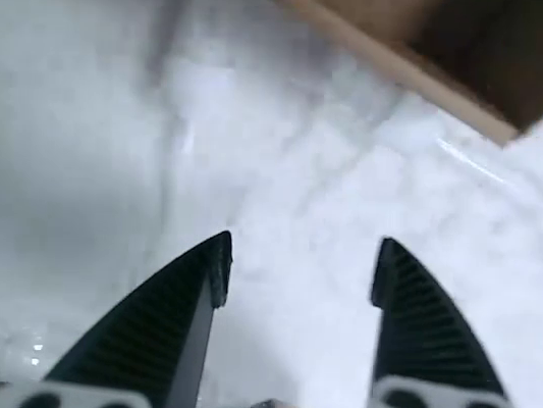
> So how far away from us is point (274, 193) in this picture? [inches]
Close to 6.9 inches.
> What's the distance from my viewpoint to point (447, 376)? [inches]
3.3 inches.
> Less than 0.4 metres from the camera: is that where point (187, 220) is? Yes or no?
Yes.
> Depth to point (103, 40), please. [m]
Looks like 0.152 metres.
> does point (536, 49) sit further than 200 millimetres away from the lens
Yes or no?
No.
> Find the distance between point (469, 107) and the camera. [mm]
That's 110 millimetres.
